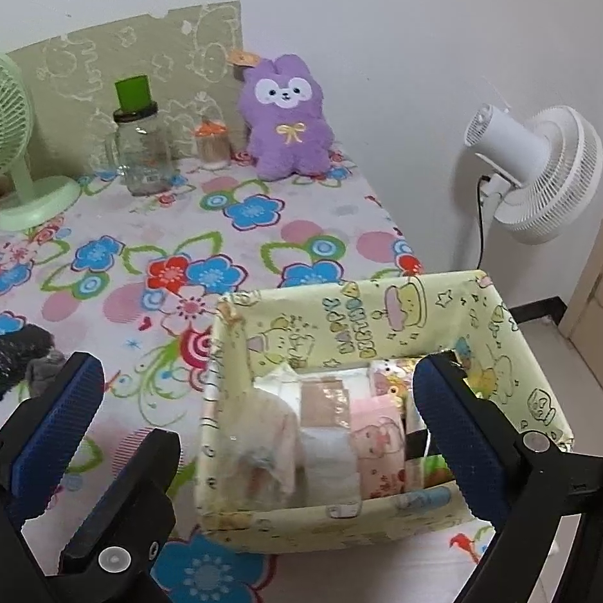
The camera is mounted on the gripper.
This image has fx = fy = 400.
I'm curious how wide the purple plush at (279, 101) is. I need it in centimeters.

roughly 11.7cm

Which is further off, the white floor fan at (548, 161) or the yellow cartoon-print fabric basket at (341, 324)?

the white floor fan

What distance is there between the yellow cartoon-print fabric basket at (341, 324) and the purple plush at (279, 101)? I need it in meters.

roughly 0.424m

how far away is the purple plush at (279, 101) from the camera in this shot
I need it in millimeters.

roughly 585mm

